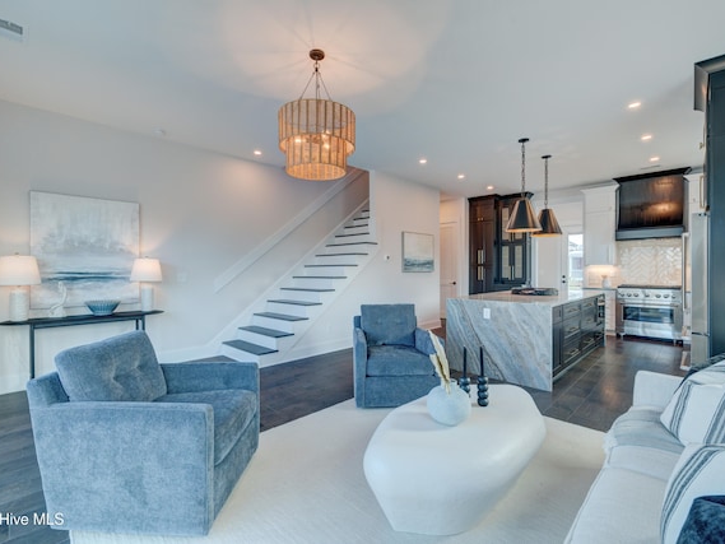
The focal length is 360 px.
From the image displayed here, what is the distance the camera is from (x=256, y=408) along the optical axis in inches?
92.9

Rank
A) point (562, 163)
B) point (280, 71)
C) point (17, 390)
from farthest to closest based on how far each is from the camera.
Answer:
point (562, 163) → point (17, 390) → point (280, 71)

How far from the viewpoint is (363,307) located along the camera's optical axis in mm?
3763

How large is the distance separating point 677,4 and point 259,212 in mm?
4987

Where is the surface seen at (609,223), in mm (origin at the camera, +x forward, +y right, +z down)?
(6710, 4537, -892)

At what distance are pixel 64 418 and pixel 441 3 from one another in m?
3.05

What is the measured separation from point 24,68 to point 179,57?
4.52 ft

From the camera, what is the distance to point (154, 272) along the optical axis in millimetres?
4220

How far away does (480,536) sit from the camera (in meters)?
1.67

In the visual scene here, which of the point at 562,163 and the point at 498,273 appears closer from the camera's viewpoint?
the point at 562,163

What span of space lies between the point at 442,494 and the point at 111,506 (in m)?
1.51

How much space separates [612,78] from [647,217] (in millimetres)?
4342

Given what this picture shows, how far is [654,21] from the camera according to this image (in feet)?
8.00

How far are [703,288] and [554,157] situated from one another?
99.8 inches

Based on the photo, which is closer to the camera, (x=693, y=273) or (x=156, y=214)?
(x=693, y=273)

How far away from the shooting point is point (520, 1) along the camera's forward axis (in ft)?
7.38

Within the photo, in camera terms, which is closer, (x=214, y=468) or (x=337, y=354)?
(x=214, y=468)

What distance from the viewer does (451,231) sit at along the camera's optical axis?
8.67 meters

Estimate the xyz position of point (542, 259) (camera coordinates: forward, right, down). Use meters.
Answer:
(7.81, 3.85, -0.28)

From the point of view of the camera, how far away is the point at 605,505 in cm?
127

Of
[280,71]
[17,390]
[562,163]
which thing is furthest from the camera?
[562,163]

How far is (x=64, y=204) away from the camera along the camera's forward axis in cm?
387

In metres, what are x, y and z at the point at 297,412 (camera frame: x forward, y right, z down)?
(3.13, -0.57, 1.22)
